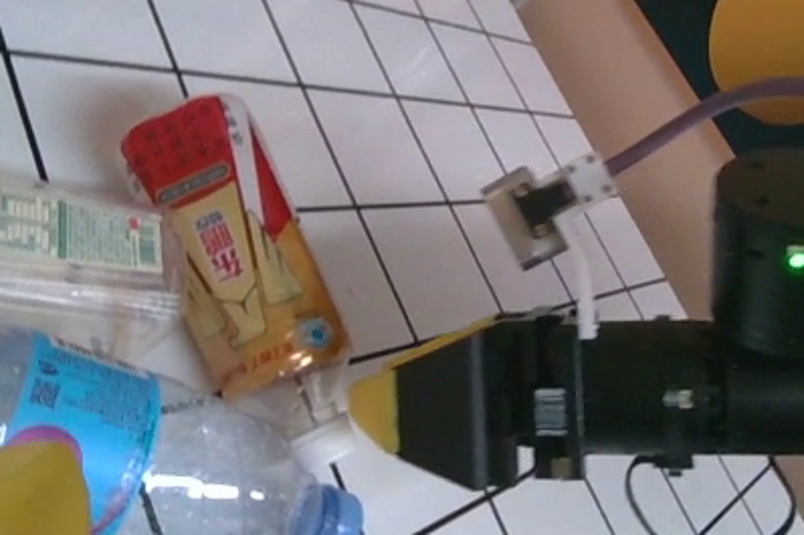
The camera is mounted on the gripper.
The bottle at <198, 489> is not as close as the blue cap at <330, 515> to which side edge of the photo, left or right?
Right
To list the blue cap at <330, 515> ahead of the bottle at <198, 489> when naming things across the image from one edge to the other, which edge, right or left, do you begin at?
Right
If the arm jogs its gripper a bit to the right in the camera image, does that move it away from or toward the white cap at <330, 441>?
Away from
